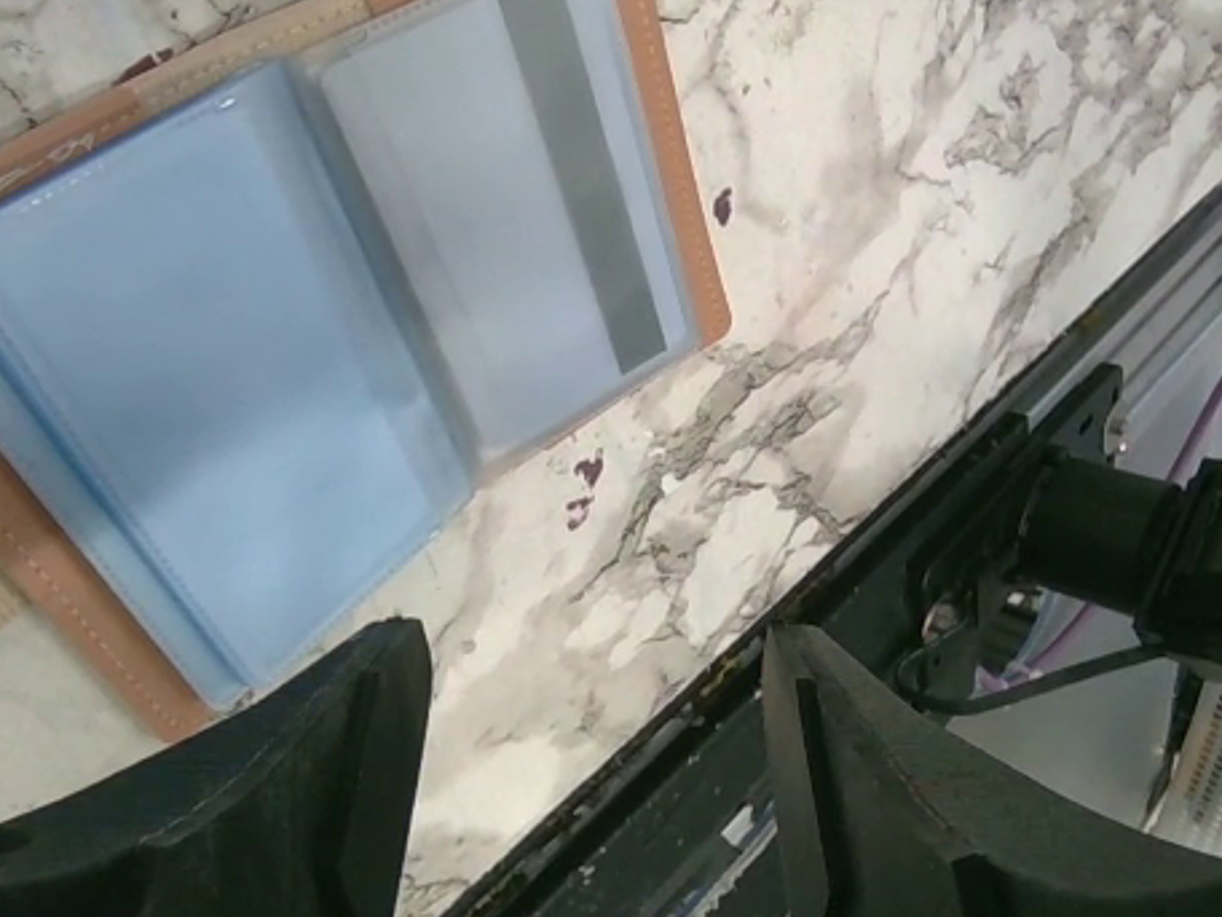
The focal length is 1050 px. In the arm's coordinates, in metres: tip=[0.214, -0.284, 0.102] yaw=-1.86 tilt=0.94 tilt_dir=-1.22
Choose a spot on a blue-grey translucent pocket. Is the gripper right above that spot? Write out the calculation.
Blue-grey translucent pocket: at (253, 339)
Going straight down, the gripper lands at: (311, 519)
Gap right in the picture ~ -0.006 m
Gap up in the picture ~ 0.035 m
Picture right, in the arm's axes = (cos(yaw), sin(yaw)) = (cos(-1.86), sin(-1.86)) = (-0.285, -0.958)
Picture up, in the arm's axes = (-sin(yaw), cos(yaw)) = (0.958, -0.285)
Move = gap right * picture right + gap up * picture up = -0.006 * (-0.285, -0.958) + 0.035 * (0.958, -0.285) = (0.035, -0.004) m
Target = tip + move = (0.214, -0.284) + (0.035, -0.004) = (0.249, -0.288) m
Distance to move = sqrt(0.035**2 + (-0.004)**2) = 0.035 m
Lined up (within 0.02 m)? 0.035 >= 0.02, so no
